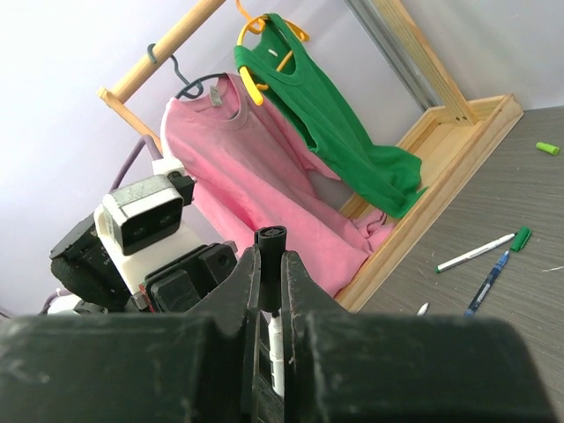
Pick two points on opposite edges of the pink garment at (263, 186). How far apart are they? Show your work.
Actual size: about 43.3 cm
Edges: (174, 98), (353, 275)
Apparent size = sqrt((353 - 174)^2 + (275 - 98)^2) = 252 px
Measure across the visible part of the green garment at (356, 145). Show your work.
Actual size: about 41.8 cm
Edges: (257, 45), (413, 203)
Apparent size = sqrt((413 - 257)^2 + (203 - 45)^2) = 222 px
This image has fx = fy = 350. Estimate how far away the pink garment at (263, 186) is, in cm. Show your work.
Depth = focal length * actual size / apparent size = 350 * 43.3 / 252 = 60.1 cm
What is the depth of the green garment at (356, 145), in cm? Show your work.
Depth = focal length * actual size / apparent size = 350 * 41.8 / 222 = 65.9 cm
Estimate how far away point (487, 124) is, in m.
0.675
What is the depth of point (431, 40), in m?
0.746
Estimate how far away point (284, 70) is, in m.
0.622
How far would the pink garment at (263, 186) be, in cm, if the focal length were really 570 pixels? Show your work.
Depth = focal length * actual size / apparent size = 570 * 43.3 / 252 = 97.9 cm
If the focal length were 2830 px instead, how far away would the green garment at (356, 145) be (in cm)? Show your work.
Depth = focal length * actual size / apparent size = 2830 * 41.8 / 222 = 532.9 cm
